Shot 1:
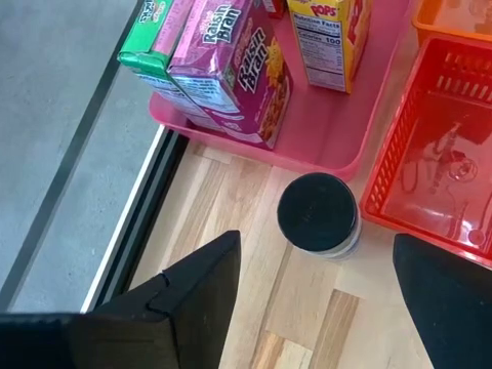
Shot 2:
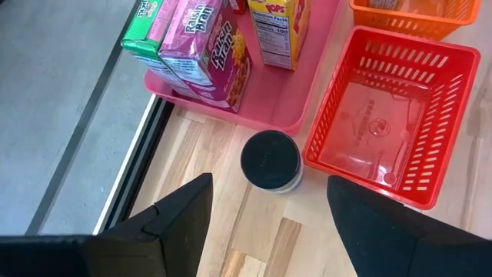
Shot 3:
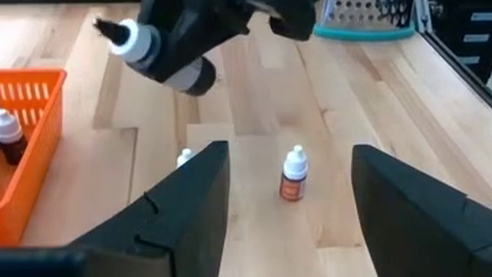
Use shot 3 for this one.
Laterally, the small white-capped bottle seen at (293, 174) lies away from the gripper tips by 1.9 centimeters to the right.
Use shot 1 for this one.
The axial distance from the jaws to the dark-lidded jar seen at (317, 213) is 7.0 centimeters.
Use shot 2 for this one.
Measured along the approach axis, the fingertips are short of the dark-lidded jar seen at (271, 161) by 7.1 centimeters.
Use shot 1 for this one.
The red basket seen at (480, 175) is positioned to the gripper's right.
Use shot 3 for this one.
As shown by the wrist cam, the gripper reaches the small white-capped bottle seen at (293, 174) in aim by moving down.
